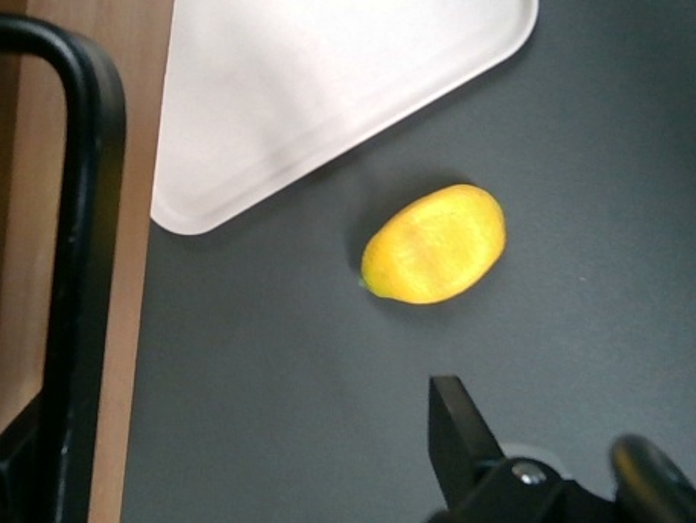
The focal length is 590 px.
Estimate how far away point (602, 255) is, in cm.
33.2
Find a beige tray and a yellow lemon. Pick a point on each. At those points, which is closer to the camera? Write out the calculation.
Beige tray: pixel (311, 2), depth ≈ 35.7 cm
Yellow lemon: pixel (436, 247), depth ≈ 31.1 cm
Depths: 31.1 < 35.7
Closer: yellow lemon
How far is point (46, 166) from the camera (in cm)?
15.2
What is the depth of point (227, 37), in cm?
36.9
